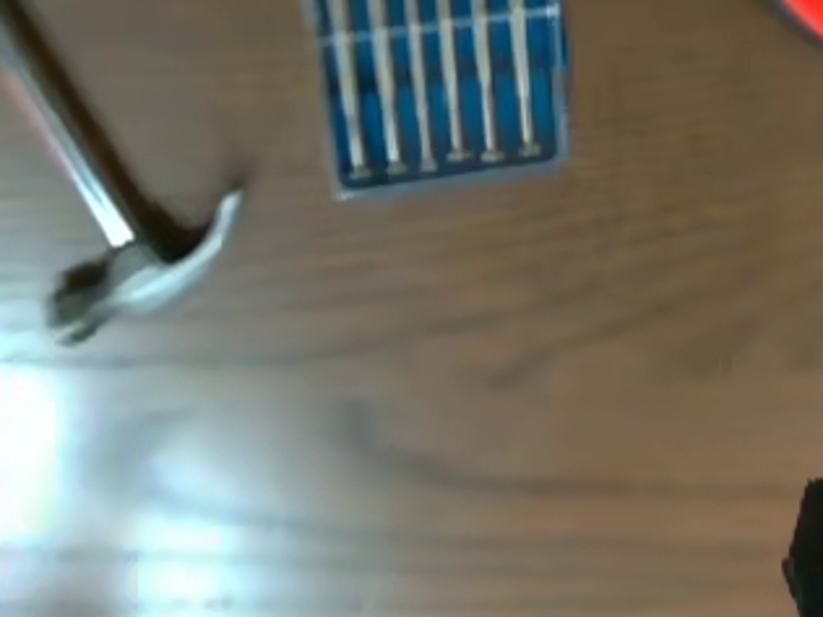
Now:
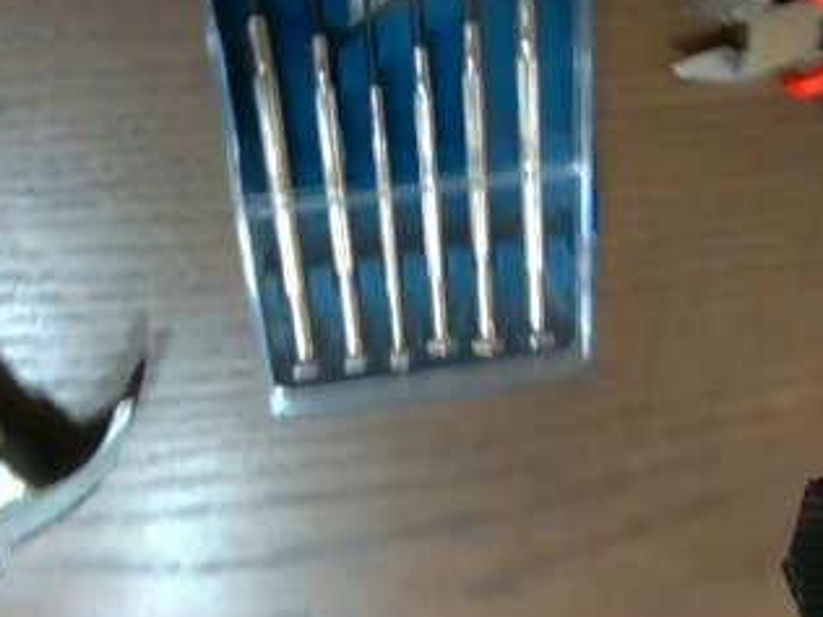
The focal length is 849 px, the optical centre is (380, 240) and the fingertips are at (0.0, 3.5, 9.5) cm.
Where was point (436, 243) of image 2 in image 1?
[452, 74]
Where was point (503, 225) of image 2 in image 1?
[500, 60]
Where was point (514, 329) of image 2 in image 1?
[511, 143]
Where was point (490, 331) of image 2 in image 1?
[494, 145]
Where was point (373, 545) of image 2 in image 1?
[413, 337]
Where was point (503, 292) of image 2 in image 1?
[502, 114]
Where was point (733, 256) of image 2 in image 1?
[669, 94]
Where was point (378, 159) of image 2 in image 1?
[408, 8]
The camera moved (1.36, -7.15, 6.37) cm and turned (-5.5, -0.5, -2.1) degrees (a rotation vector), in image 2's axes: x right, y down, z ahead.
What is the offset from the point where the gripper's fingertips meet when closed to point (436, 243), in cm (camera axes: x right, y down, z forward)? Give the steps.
In image 1: (452, 74)
Lens distortion: small
Corrected for the turn = (452, 74) rotated by (5.5, 0.5, 2.1) degrees = (469, -10)
Disparity in y = -10 - 243 = -253 px
Pixels from centre = -10 - 240 = -250 px
Depth = (focal length * move down - pixels from centre * move ahead) / disparity = (849 * (-7.15) - (-250) * 6.37) / (-253) = (-6070.35 - (-1592.5)) / (-253) = -4477.85 / (-253) = 17.7 cm
Right of the camera = (x - centre x) * depth / focal length = (436 - 380) * 17.7 / 849 = 1.2 cm
Down from the camera = (y - centre y) * depth / focal length = (243 - 240) * 17.7 / 849 = 0.1 cm
Offset = (right, down, depth) - fingertips = (1.2, 0.1, 17.7) - (0.0, 3.5, 9.5) = (1.2, -3.4, 8.2) cm
Would closing now pinch that exact spot? no
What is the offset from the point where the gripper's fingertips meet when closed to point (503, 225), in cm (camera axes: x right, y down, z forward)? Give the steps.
In image 1: (500, 60)
Lens distortion: small
Corrected for the turn = (500, 60) rotated by (5.5, 0.5, 2.1) degrees = (519, -23)
Disparity in y = -23 - 225 = -248 px
Pixels from centre = -23 - 240 = -263 px
Depth = (focal length * move down - pixels from centre * move ahead) / disparity = (849 * (-7.15) - (-263) * 6.37) / (-248) = (-6070.35 - (-1675.31)) / (-248) = -4395.04 / (-248) = 17.7 cm
Right of the camera = (x - centre x) * depth / focal length = (503 - 380) * 17.7 / 849 = 2.6 cm
Down from the camera = (y - centre y) * depth / focal length = (225 - 240) * 17.7 / 849 = -0.3 cm
Offset = (right, down, depth) - fingertips = (2.6, -0.3, 17.7) - (0.0, 3.5, 9.5) = (2.6, -3.8, 8.2) cm
Would closing now pinch that exact spot? no
